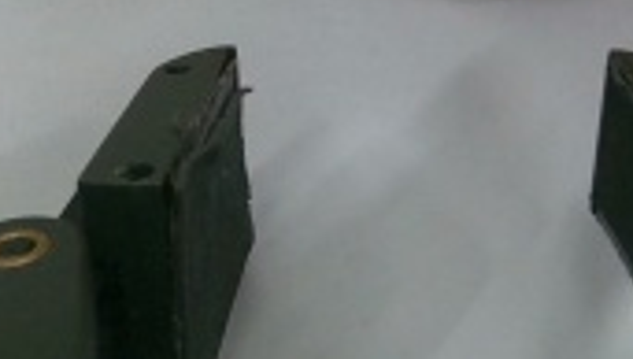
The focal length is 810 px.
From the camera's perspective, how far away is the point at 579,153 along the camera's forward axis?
0.13m

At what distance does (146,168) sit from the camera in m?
0.08

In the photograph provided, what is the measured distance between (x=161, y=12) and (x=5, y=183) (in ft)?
0.12

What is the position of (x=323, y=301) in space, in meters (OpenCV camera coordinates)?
(0.001, 0.017, 0.116)

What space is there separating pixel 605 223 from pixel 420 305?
0.094 ft

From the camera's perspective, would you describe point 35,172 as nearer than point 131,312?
No

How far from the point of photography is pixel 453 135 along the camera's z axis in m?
0.13

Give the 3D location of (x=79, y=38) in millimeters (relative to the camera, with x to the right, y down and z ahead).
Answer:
(-38, -23, 130)

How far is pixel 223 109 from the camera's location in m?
0.09

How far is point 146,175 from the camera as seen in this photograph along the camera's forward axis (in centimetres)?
7.7

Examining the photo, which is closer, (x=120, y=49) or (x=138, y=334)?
(x=138, y=334)

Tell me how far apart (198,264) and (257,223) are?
3.9cm

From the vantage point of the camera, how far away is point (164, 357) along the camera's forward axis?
79 millimetres

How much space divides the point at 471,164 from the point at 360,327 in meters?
0.03

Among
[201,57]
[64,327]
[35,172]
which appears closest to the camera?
[64,327]

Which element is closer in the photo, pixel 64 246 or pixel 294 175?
pixel 64 246

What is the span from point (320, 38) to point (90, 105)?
3.8 centimetres

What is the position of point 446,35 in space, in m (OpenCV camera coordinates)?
(0.023, -0.025, 0.137)

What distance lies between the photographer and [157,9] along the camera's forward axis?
0.439 ft

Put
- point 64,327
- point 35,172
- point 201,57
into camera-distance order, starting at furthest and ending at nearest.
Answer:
point 35,172 > point 201,57 > point 64,327

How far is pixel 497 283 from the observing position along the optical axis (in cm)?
12.0

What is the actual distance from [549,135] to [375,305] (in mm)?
42

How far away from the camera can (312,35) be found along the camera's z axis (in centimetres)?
13.4
